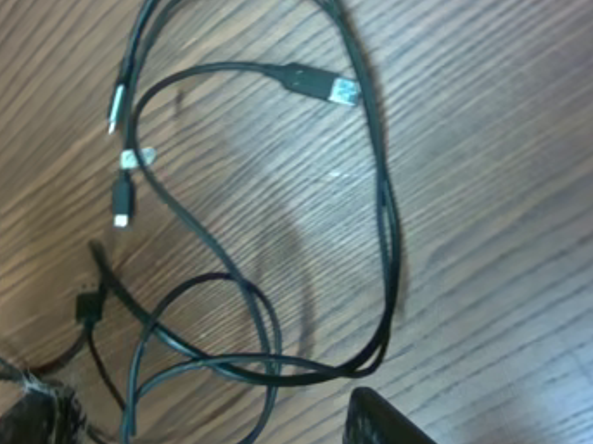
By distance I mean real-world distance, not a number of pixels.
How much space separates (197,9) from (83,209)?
14.1 cm

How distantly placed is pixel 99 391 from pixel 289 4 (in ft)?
0.887

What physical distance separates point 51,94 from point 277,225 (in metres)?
0.163

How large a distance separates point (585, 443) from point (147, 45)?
1.013 feet

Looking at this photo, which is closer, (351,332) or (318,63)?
(318,63)

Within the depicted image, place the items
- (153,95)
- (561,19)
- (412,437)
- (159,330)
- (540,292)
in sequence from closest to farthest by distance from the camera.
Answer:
(412,437), (561,19), (540,292), (153,95), (159,330)

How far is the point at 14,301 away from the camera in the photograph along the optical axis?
0.365 metres

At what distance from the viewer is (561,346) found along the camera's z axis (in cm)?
29.4

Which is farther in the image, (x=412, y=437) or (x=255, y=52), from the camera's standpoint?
(x=255, y=52)

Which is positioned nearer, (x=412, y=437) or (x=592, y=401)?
(x=412, y=437)

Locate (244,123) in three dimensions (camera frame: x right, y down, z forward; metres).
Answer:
(-0.029, -0.054, 0.306)

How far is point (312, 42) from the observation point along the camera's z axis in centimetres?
29.0

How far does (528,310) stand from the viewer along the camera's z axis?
29.4 cm

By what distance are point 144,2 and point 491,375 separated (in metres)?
0.273

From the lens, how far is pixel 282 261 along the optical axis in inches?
12.48

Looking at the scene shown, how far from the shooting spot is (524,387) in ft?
0.991

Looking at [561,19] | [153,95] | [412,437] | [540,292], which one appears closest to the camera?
[412,437]

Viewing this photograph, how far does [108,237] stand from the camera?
339 mm

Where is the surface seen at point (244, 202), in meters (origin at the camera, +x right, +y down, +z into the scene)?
(-0.030, -0.011, 0.315)

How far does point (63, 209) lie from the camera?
1.124ft

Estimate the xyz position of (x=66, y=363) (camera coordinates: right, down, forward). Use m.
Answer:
(-0.156, 0.097, 0.365)

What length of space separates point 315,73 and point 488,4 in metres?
0.085

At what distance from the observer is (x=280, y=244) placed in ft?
1.035
